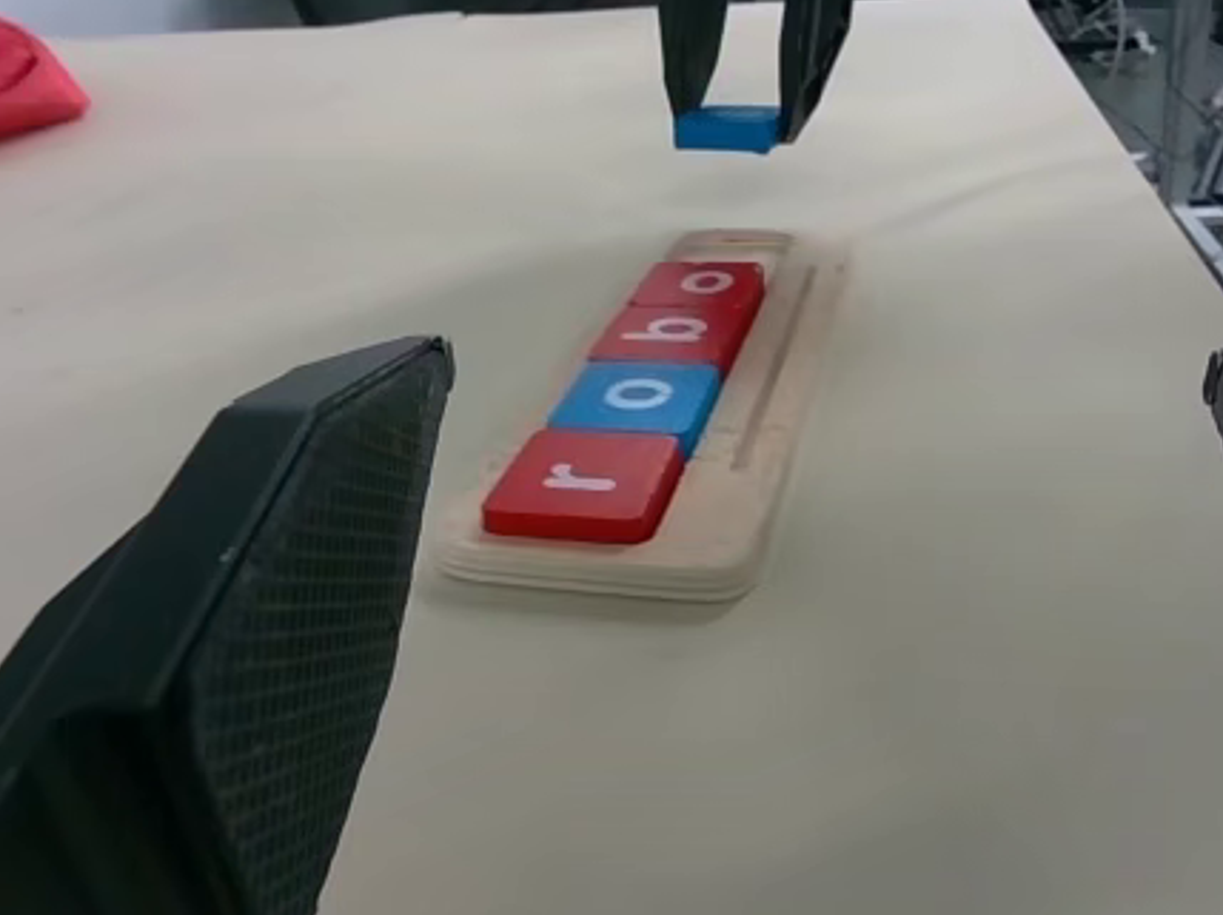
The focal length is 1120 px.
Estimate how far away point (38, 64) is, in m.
0.53
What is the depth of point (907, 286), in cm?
30.0
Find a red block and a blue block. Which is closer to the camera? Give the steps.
Red block: pixel (577, 486), depth ≈ 19.9 cm
Blue block: pixel (654, 400), depth ≈ 22.4 cm
Depths: 19.9 < 22.4
Answer: red block
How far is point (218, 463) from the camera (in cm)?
6.9
